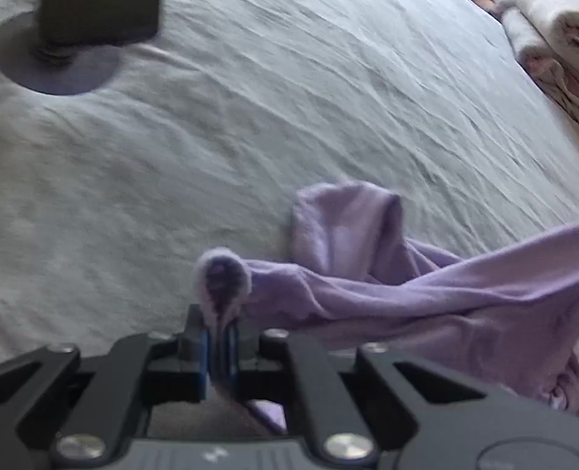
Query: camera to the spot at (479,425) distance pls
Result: 6.6 centimeters
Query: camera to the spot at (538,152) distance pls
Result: 62.1 centimeters
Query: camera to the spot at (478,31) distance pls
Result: 100.9 centimeters
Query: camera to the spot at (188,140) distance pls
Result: 24.4 centimeters
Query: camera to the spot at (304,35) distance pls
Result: 41.3 centimeters
